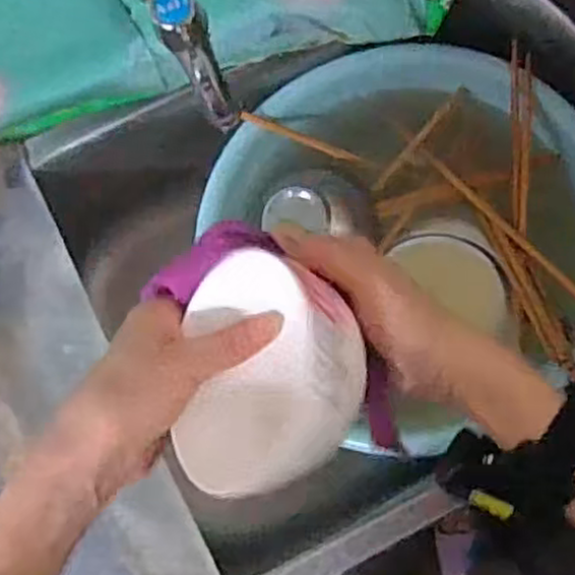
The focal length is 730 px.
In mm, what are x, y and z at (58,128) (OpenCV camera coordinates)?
(-178, -127, 601)

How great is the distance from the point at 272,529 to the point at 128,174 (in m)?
0.35

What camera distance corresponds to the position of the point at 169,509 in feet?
1.70

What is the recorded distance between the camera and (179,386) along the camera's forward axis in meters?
0.38

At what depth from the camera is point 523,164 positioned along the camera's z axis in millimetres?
584

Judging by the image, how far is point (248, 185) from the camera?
64.8 cm

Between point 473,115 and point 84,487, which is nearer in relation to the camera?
point 84,487

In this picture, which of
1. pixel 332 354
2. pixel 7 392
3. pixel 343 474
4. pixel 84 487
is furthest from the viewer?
pixel 343 474

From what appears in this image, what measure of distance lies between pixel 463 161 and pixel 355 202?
0.345 ft

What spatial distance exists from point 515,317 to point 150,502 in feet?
1.01

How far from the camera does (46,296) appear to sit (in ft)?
1.88

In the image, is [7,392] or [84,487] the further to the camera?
[7,392]

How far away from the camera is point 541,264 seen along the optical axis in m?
0.56

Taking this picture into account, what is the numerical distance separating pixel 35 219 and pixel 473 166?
0.37 m

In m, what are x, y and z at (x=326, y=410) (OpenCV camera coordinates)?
(0.018, 0.053, 0.323)

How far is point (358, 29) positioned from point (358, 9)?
0.053 ft

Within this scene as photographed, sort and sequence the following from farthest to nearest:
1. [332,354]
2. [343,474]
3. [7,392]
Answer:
1. [343,474]
2. [7,392]
3. [332,354]

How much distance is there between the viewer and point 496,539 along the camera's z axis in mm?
620

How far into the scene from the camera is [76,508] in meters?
0.36

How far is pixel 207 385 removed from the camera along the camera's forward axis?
1.294ft

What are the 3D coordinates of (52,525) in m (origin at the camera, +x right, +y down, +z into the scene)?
(-0.103, 0.105, 0.350)

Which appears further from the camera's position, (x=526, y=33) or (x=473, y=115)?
(x=473, y=115)

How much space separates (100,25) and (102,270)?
25.4cm
